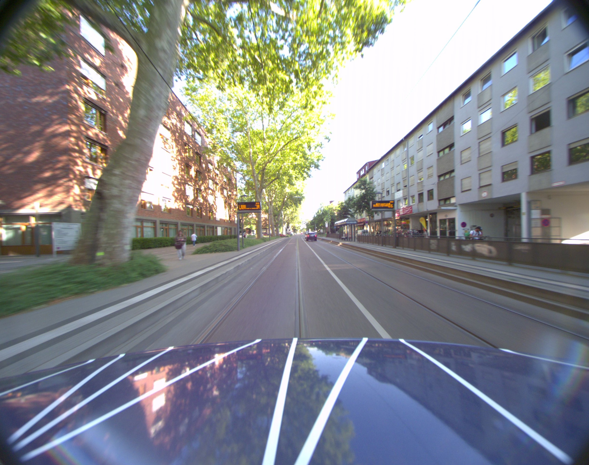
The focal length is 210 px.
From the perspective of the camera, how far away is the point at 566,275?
5.57m

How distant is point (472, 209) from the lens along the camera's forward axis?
20.9 metres

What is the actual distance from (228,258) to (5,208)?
58.4 ft

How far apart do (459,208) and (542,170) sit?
19.5 feet

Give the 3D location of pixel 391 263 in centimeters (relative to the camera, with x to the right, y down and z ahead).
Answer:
(470, 138, 1011)

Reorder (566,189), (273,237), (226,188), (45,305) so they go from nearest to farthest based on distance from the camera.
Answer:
(45,305) < (566,189) < (273,237) < (226,188)

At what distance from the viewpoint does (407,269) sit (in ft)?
28.1

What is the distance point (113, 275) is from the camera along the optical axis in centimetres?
524

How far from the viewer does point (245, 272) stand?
831 centimetres

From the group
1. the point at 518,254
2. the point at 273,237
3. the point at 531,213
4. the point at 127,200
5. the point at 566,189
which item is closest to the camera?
the point at 127,200

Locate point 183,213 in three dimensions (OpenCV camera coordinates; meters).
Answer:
(-16.16, -3.06, 29.74)

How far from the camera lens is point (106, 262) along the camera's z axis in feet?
17.4

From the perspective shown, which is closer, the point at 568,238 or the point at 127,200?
the point at 127,200

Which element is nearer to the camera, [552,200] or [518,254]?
[518,254]

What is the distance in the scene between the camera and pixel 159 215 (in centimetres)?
2455

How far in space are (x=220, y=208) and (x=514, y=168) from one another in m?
43.5

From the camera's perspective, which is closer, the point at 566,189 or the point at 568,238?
the point at 566,189

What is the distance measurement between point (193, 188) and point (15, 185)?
18.8m

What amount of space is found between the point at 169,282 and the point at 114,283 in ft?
4.00

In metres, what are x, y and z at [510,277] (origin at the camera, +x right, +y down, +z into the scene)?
(6.19, 1.22, 5.95)

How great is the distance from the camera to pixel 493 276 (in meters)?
5.97

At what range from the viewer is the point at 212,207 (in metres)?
40.3

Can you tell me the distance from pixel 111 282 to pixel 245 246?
13.4 meters
